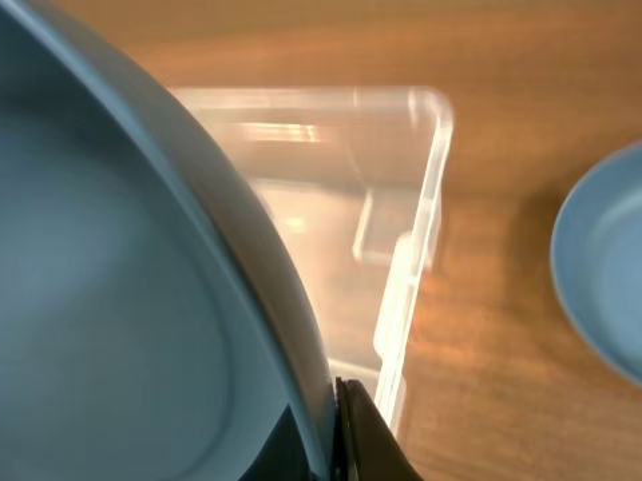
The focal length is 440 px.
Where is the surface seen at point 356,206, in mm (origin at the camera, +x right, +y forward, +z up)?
(36, 434, 34)

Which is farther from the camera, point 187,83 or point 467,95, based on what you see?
point 187,83

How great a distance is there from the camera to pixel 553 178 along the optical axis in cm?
38.1

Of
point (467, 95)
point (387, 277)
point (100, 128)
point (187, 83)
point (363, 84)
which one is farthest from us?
point (187, 83)

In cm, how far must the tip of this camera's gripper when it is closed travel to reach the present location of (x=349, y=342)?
29.6

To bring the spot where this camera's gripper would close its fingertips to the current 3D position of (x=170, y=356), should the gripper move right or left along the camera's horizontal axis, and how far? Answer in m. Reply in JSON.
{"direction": "left", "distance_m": 0.044}

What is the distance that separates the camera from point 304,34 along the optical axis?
1.854ft

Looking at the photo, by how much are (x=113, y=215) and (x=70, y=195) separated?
0.012 metres

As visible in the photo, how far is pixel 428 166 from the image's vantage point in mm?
276

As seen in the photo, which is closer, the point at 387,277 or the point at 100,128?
the point at 100,128

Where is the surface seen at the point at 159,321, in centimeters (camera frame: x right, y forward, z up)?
(-4.3, 11.7, -2.1)

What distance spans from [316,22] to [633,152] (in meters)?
0.411

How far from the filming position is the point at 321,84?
20.44 inches

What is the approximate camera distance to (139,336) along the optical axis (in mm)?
119

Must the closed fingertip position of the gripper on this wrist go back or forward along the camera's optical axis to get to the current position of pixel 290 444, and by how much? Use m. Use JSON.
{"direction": "back", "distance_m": 0.031}

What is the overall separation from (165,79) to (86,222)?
58.4 centimetres

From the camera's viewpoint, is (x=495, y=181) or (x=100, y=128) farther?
(x=495, y=181)

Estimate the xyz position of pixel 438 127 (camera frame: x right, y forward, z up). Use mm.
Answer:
(78, 284, 75)

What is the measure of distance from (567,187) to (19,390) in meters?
0.402

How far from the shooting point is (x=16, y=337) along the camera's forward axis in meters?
0.126

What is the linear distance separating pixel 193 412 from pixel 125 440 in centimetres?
2.6

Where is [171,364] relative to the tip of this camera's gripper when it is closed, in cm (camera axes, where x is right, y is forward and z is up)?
(-4.4, 2.5, 0.1)

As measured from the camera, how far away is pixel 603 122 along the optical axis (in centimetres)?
38.4

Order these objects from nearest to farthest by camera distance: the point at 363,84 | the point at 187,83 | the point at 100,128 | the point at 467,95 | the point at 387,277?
the point at 100,128 → the point at 387,277 → the point at 467,95 → the point at 363,84 → the point at 187,83

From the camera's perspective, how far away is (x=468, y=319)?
0.360 m

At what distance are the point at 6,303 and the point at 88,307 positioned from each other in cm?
2.5

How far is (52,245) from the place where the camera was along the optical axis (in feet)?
0.381
